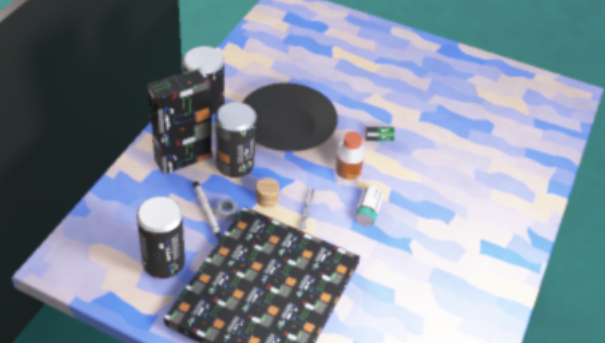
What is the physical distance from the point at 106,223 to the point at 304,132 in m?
0.390

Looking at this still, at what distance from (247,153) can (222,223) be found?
0.125 m

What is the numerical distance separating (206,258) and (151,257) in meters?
0.089

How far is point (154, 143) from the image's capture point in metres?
1.372

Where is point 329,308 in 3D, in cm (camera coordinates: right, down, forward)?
(3.9, 19.8, 121.3)

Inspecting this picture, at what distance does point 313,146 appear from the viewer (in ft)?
4.693

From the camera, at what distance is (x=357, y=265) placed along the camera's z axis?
128.2 centimetres

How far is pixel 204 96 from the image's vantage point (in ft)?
4.316

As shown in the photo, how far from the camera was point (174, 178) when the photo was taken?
4.563 ft

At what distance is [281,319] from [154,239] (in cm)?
21.5

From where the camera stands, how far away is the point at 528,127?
1.531 metres

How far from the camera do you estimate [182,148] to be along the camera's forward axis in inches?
53.99

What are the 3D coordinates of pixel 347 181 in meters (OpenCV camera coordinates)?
(0.075, 0.017, 1.398)

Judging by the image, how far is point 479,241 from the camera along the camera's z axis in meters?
1.343
